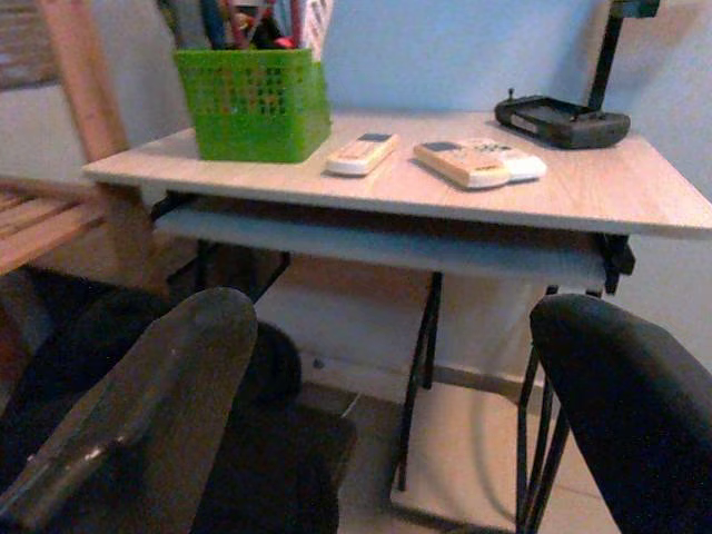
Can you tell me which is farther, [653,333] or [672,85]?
[672,85]

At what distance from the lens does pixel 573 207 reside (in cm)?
42.0

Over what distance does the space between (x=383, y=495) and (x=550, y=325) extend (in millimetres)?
902

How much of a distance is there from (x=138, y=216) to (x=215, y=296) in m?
0.583

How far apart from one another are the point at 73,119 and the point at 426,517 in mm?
855

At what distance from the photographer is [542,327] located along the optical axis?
10.1 cm

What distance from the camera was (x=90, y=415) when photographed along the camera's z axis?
6.0 cm

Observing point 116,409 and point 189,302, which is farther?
point 189,302

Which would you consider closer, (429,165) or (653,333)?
(653,333)

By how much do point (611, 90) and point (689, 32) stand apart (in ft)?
0.363

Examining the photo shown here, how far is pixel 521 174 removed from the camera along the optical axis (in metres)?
0.472

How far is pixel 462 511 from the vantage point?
2.693ft

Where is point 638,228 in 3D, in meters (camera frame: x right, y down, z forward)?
(0.240, -0.033, 0.390)

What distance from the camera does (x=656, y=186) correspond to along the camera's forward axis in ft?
1.517

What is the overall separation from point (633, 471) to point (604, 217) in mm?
382

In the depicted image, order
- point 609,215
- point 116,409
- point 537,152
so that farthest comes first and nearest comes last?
1. point 537,152
2. point 609,215
3. point 116,409

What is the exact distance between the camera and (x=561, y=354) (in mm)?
91

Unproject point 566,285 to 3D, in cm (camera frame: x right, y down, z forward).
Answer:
(20.0, 1.8, 43.8)

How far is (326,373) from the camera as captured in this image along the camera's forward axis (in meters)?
0.751

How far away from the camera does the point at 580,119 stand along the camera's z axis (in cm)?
57.0

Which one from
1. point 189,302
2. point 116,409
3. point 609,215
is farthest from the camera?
point 609,215

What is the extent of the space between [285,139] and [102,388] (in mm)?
494

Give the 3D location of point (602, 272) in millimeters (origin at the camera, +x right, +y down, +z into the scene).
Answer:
(232, 5, 432)
